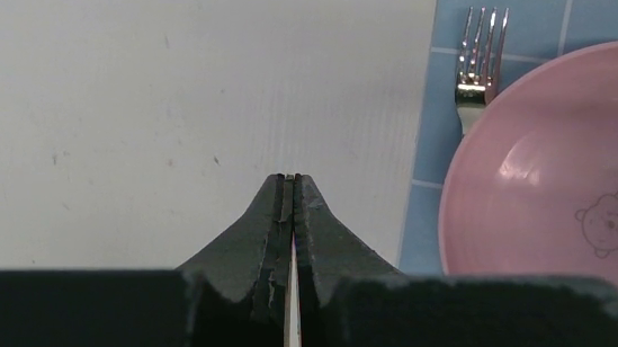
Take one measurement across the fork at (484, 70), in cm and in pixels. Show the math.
Real span ~ 2.4 cm
Edges: (457, 67), (499, 73)
Span in the image = sqrt((499 - 457)**2 + (73 - 67)**2) = 42 px
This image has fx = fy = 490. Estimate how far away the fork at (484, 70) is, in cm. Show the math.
Depth = focal length * real span / span in the image = 490 * 2.4 / 42 = 28.0 cm
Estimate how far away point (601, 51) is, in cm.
25.9
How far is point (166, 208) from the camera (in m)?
0.35
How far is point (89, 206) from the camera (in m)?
0.36
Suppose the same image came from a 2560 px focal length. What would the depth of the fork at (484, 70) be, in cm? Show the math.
Depth = focal length * real span / span in the image = 2560 * 2.4 / 42 = 146.3 cm
